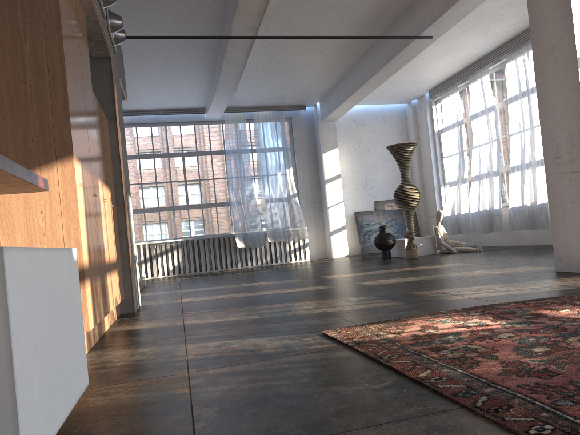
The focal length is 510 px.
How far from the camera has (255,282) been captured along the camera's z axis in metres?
7.65

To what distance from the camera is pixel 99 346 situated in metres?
3.56

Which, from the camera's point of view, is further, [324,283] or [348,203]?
[348,203]

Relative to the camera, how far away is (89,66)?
4.39 m

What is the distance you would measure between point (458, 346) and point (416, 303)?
1576 mm

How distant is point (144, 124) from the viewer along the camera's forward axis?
1241 cm

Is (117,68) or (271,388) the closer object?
(271,388)

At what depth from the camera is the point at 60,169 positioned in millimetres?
3222

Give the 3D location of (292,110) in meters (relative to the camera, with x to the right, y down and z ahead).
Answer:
(0.07, -2.72, 12.95)

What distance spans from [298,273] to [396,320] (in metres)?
5.50

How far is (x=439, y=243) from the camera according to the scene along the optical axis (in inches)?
392

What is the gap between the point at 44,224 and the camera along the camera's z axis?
10.4 feet

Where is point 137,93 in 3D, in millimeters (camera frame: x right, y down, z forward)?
(-3205, -2605, 10850)

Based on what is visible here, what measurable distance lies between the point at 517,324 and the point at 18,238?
2956 mm

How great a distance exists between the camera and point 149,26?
7713 millimetres

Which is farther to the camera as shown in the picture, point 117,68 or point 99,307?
point 117,68

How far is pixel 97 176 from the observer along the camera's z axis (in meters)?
4.22

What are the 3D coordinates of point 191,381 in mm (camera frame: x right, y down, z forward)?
(-452, 757, 2340)

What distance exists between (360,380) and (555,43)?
4.33 metres

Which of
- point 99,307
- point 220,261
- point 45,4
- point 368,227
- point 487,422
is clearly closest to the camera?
point 487,422

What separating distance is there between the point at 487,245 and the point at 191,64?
7.31m

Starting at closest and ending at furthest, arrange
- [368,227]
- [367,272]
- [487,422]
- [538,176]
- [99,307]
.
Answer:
[487,422]
[99,307]
[367,272]
[538,176]
[368,227]

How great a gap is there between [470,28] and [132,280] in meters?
7.16
